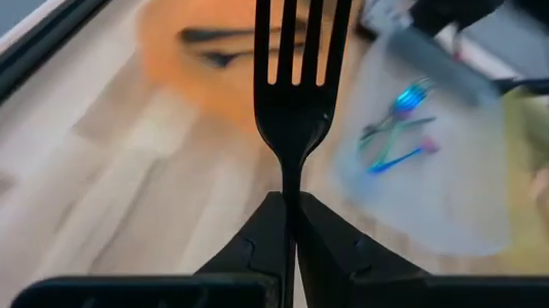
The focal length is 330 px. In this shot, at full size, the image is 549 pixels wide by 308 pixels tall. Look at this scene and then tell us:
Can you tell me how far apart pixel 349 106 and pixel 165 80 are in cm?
22.5

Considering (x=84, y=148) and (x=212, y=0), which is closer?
(x=84, y=148)

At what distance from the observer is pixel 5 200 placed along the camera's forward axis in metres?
0.229

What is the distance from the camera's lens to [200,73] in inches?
13.46

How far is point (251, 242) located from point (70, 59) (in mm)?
307

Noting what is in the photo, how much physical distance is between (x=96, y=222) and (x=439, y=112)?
46.3cm

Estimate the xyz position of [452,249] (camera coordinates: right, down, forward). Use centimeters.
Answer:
(20.6, 11.1, 39.5)

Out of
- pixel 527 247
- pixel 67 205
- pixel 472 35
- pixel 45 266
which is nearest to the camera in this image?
pixel 45 266

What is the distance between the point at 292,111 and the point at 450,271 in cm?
36.8

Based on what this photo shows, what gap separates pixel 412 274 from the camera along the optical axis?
59mm

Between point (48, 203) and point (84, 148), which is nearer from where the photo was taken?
point (48, 203)

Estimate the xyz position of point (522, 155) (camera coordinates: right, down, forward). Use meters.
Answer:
(0.383, 0.002, 0.527)

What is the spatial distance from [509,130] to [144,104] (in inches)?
20.55

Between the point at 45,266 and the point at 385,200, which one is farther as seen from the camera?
the point at 385,200

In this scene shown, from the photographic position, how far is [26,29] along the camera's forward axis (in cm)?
27.2

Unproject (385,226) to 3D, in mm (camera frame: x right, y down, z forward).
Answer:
(119, 78, 366)

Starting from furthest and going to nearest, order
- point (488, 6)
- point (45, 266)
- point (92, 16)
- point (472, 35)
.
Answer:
point (472, 35) > point (488, 6) > point (92, 16) > point (45, 266)

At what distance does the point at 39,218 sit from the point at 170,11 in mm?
252

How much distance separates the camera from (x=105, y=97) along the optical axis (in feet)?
0.964

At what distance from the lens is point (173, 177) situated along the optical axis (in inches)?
11.43

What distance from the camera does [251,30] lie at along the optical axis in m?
0.409

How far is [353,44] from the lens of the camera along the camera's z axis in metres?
0.484

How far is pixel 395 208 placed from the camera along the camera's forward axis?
38.4cm
